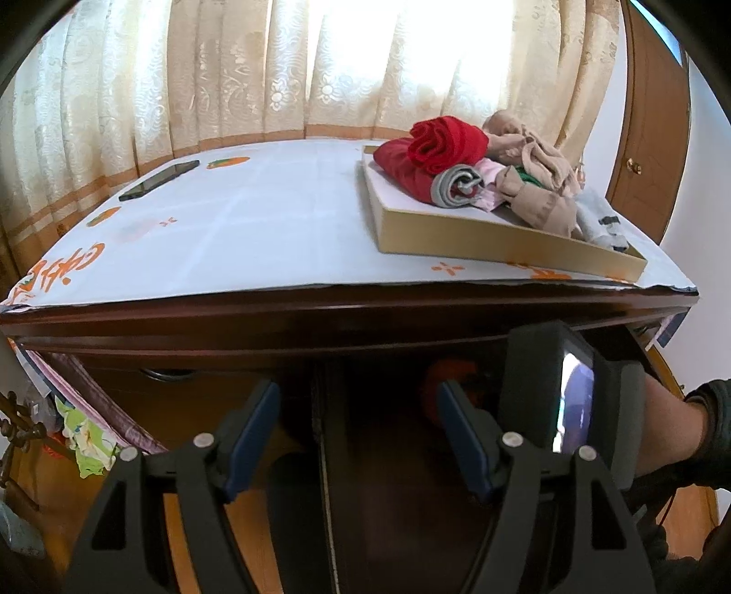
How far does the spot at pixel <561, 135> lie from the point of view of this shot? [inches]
20.9

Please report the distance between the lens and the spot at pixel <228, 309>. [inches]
5.3

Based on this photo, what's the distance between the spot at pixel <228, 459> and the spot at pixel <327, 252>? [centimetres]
12.9

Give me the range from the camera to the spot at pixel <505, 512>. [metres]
0.045

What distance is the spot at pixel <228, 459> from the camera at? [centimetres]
6.5

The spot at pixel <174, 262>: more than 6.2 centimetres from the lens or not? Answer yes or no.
Yes.

